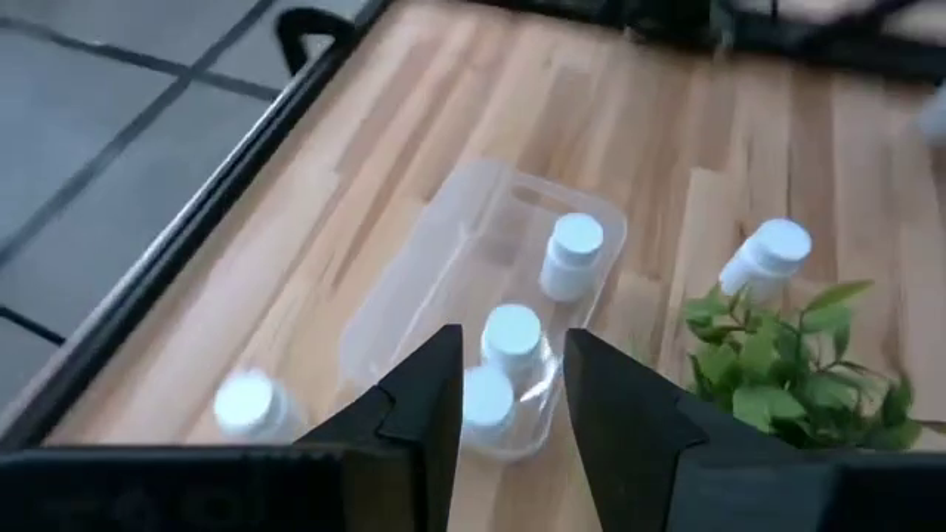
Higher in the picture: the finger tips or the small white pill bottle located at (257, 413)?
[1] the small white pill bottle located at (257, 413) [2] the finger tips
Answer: 2
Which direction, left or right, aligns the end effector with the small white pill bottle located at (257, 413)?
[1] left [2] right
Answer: 1
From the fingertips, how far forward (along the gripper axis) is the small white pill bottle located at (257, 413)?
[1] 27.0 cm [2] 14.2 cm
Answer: 2
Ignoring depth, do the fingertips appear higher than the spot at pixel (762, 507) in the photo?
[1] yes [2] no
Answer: 1
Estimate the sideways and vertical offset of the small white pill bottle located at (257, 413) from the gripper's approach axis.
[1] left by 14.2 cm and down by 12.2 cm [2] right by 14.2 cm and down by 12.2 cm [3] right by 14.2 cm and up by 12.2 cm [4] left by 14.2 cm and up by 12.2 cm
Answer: 1
